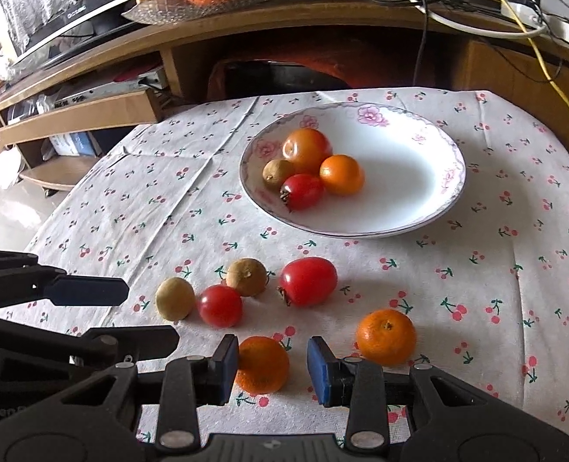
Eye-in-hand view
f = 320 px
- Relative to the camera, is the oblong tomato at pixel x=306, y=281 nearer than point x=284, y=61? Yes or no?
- Yes.
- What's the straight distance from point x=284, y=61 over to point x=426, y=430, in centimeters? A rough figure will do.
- Approximately 47 centimeters.
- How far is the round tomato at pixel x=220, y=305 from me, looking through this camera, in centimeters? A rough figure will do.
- That's 19 centimeters.
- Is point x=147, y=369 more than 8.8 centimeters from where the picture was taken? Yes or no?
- Yes.
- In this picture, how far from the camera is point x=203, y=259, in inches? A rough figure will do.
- About 10 inches from the camera.
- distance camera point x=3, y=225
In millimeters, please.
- Somewhere near 1135 millimeters.
